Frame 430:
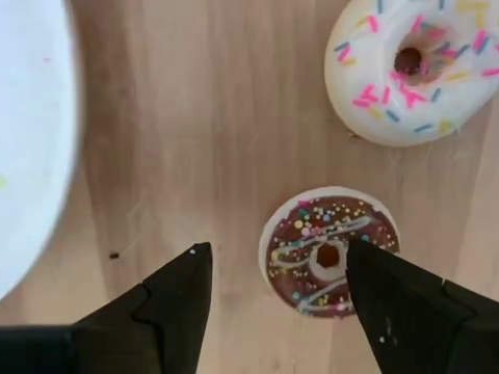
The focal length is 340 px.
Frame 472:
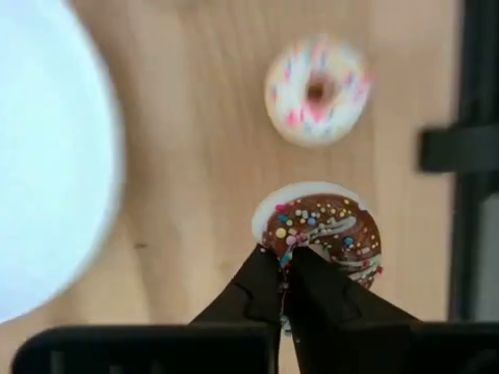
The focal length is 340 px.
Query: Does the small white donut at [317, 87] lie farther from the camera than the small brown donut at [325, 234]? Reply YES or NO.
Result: YES
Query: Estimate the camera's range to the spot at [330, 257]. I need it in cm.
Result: 10.1 cm.
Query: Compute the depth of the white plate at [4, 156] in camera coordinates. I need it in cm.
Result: Estimated at 16.1 cm.
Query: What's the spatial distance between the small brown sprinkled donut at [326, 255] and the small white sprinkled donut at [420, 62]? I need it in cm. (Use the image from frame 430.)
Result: Just about 6.7 cm.
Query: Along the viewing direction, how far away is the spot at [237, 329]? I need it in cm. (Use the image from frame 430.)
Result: Roughly 14.5 cm.
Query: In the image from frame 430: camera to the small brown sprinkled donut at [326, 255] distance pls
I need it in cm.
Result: About 11.2 cm from the camera.
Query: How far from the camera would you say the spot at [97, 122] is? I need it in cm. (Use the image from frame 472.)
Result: Around 15.1 cm.
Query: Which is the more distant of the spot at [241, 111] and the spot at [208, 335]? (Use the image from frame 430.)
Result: The spot at [208, 335].
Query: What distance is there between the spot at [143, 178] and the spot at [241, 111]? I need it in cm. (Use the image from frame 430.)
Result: Estimated: 4.2 cm.
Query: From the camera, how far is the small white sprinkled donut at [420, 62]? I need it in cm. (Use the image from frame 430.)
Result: 10.3 cm.
